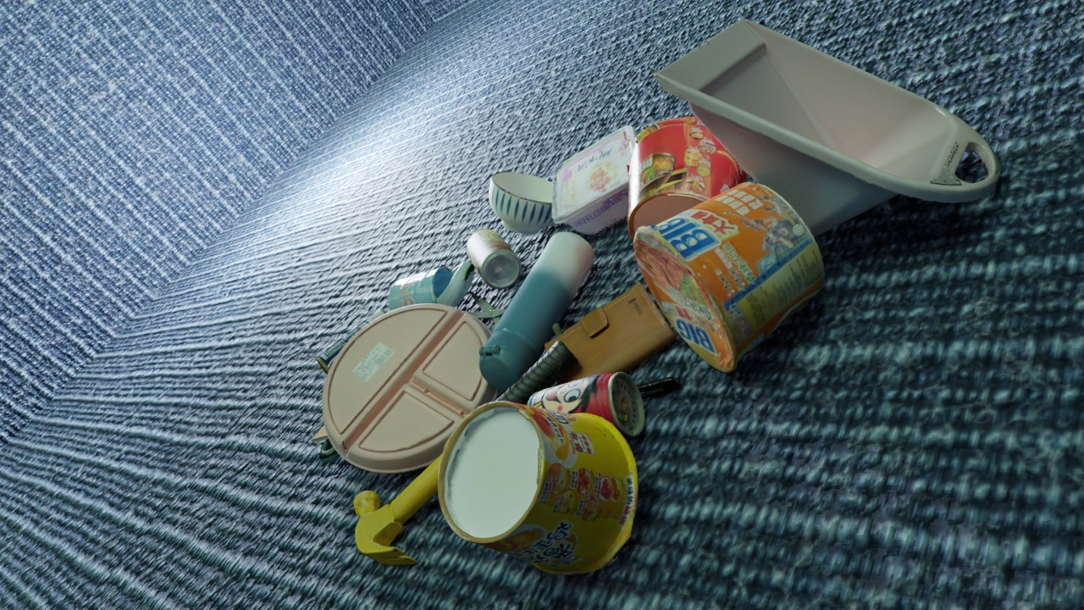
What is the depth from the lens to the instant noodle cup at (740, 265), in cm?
69.6
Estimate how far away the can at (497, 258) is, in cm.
111.6
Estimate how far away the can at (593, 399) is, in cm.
72.2
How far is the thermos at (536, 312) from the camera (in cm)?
91.8
